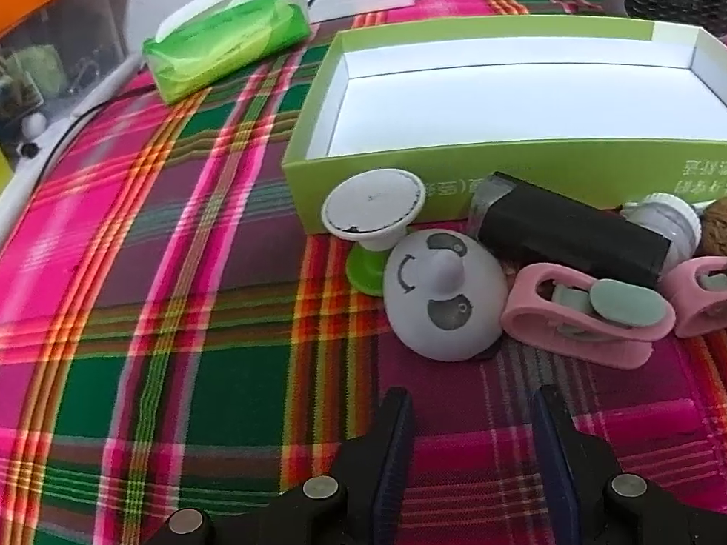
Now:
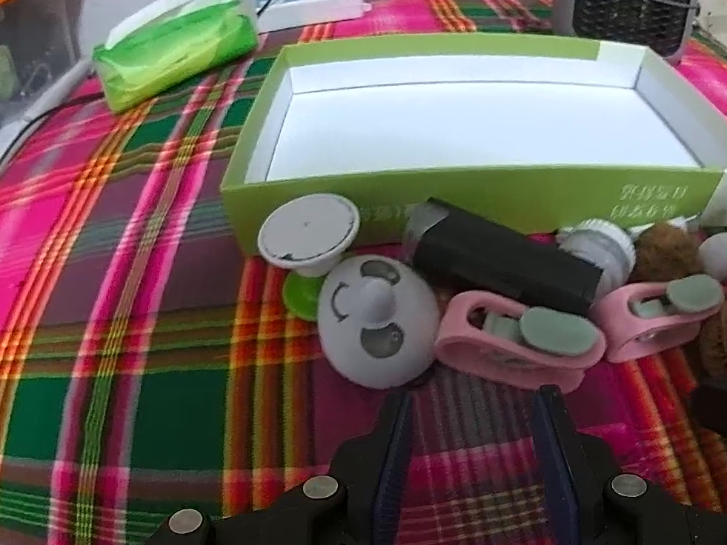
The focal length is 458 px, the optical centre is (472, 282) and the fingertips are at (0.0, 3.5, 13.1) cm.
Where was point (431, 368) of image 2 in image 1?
[499, 340]
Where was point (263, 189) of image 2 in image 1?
[326, 165]
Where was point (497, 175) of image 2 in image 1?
[561, 149]
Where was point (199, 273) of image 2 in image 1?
[260, 252]
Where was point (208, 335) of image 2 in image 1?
[269, 311]
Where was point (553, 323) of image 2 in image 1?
[622, 295]
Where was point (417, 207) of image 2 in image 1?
[482, 181]
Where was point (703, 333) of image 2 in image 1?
out of view
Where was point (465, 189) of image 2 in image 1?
[530, 163]
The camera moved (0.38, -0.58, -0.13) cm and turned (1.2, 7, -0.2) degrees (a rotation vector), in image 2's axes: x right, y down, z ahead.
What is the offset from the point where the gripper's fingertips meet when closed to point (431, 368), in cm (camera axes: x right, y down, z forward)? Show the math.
In image 1: (499, 340)
Lens distortion: small
Corrected for the turn = (499, 340) rotated by (-1.2, -7, 0.2) degrees = (443, 350)
Disparity in y = 350 − 368 = -18 px
Pixels from centre = 350 − 282 = 68 px
Depth = (focal length × move down − pixels from centre × move ahead) / disparity = (458 × (-0.58) − 68 × (-0.13)) / (-18) = (-265.64 − (-8.84)) / (-18) = -256.8 / (-18) = 14.3 cm
Right of the camera = (x − centre x) × depth / focal length = (431 − 472) × 14.3 / 458 = -1.3 cm
Down from the camera = (y − centre y) × depth / focal length = (368 − 282) × 14.3 / 458 = 2.7 cm
From the fingertips = (right, down, depth) − fingertips = (-1.3, 2.7, 14.3) − (0.0, 3.5, 13.1) = (-1.3, -0.8, 1.2) cm
If I closed now, would that point be between the fingertips? maybe
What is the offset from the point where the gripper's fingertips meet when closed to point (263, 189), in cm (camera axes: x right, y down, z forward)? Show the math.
In image 1: (326, 165)
Lens distortion: large, but it mostly cancels out here
Corrected for the turn = (326, 165) rotated by (-1.2, -7, 0.2) degrees = (263, 169)
Disparity in y = 169 − 189 = -20 px
Pixels from centre = 169 − 282 = -113 px
Depth = (focal length × move down − pixels from centre × move ahead) / disparity = (458 × (-0.58) − (-113) × (-0.13)) / (-20) = (-265.64 − 14.69) / (-20) = -280.33 / (-20) = 14.0 cm
Right of the camera ≈ -7.0 cm
Down from the camera ≈ -3.1 cm
From the fingertips = (right, down, depth) − fingertips = (-7.0, -3.1, 14.0) − (0.0, 3.5, 13.1) = (-7.0, -6.6, 0.9) cm
If I closed now, would that point be between the fingertips? no
